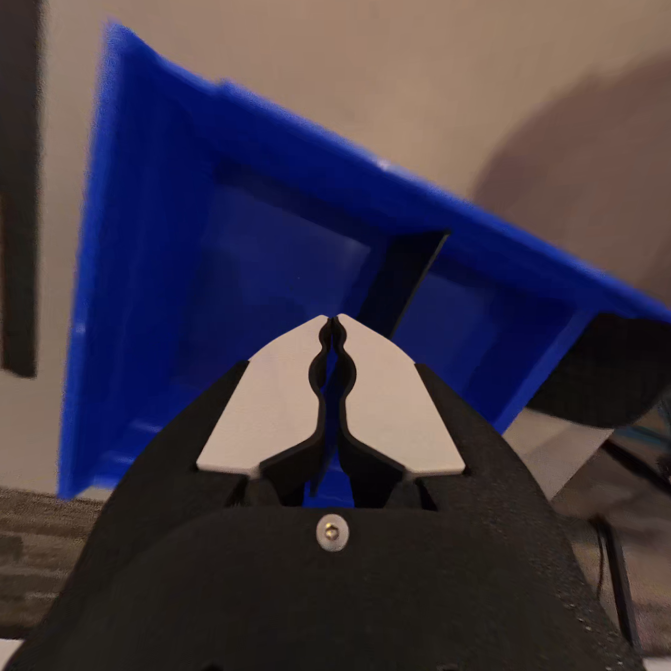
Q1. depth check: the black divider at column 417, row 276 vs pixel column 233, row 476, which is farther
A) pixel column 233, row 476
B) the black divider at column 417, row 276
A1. B)

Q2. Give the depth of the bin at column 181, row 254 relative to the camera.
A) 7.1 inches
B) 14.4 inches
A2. A)

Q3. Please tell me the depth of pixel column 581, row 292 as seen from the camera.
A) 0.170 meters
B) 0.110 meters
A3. A)

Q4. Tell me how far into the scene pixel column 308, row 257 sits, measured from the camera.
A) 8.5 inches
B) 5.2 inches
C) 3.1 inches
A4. A)

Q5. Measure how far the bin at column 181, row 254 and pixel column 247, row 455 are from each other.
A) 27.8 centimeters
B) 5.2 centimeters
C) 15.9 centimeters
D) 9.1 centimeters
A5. C)

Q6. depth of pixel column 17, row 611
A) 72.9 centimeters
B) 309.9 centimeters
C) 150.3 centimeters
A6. C)

